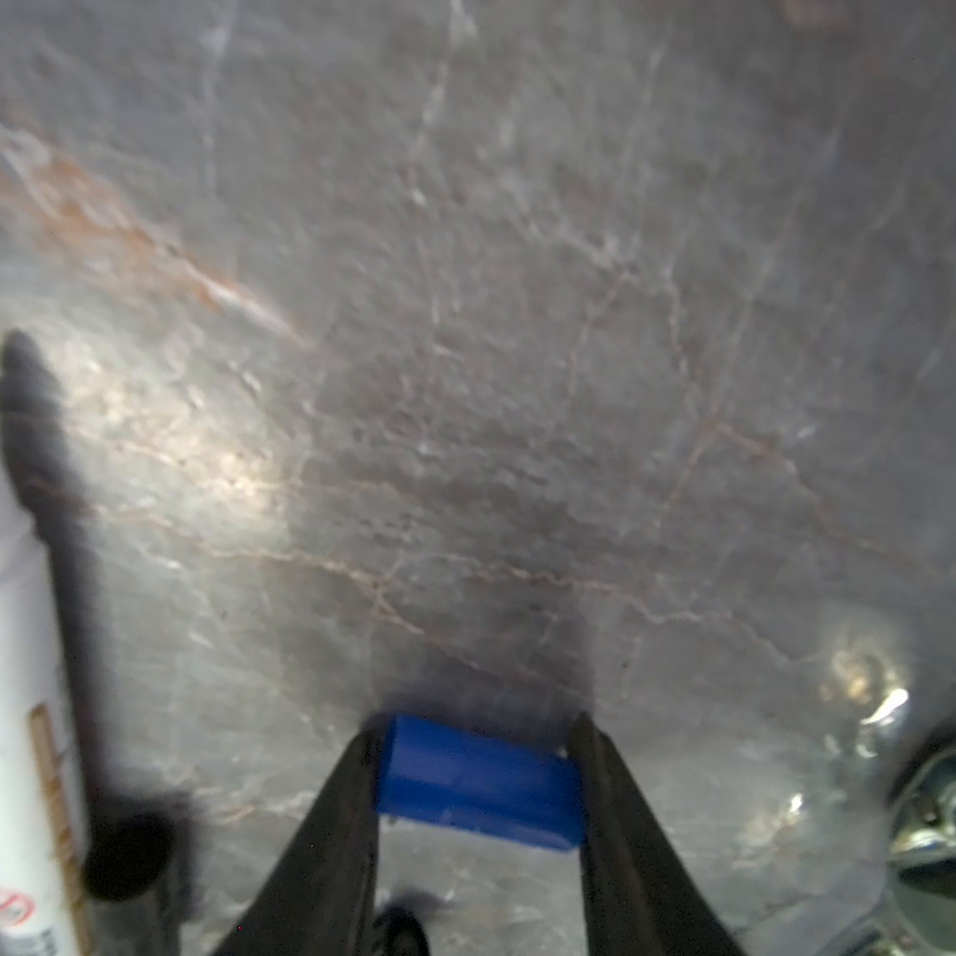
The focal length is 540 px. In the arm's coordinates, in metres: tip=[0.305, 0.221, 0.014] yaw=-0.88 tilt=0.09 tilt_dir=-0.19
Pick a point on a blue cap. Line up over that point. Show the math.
Blue cap: pixel (468, 781)
Going straight down, the gripper lands at: (468, 766)
Error right in the picture ≈ -0.001 m
Error up in the picture ≈ 0.010 m, ignoring height (the point only appears below the landing spot because of the viewpoint)
Picture right, in the arm's axes = (cos(yaw), sin(yaw)) = (cos(-0.88), sin(-0.88)) = (0.637, -0.771)
Picture up, in the arm's axes = (-sin(yaw), cos(yaw)) = (0.771, 0.637)
Move = error right × picture right + error up × picture up = -0.001 × (0.637, -0.771) + 0.010 × (0.771, 0.637) = (0.007, 0.007) m
Goal = tip + move = (0.305, 0.221) + (0.007, 0.007) = (0.312, 0.228) m
Distance to move = √(0.007² + 0.007²) = 0.010 m
Lined up to begin with (within 0.02 m)? 0.010 < 0.02, so yes
